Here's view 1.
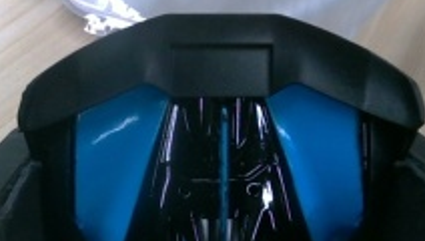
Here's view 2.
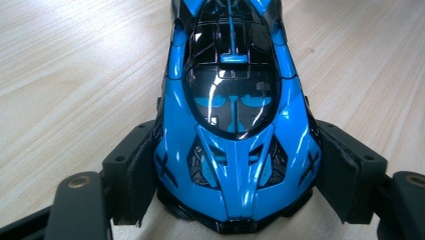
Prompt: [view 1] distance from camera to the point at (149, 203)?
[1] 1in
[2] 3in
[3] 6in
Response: 2

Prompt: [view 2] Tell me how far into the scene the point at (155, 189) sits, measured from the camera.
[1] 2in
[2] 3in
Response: 2

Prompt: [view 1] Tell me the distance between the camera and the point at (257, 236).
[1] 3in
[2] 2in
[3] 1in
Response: 1

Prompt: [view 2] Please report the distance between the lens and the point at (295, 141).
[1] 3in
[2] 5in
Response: 1

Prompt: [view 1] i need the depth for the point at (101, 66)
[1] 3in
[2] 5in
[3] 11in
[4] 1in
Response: 1

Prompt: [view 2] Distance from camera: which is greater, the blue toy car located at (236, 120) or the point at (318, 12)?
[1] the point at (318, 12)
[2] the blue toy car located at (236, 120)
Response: 1

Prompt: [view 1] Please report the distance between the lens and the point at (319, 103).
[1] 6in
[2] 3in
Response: 2

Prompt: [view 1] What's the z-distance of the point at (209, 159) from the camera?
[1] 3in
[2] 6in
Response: 1

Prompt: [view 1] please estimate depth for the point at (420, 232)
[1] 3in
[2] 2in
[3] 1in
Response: 1

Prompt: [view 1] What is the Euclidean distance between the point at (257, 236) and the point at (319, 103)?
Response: 1in.

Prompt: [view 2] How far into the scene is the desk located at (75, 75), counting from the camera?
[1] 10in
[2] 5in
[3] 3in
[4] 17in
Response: 2

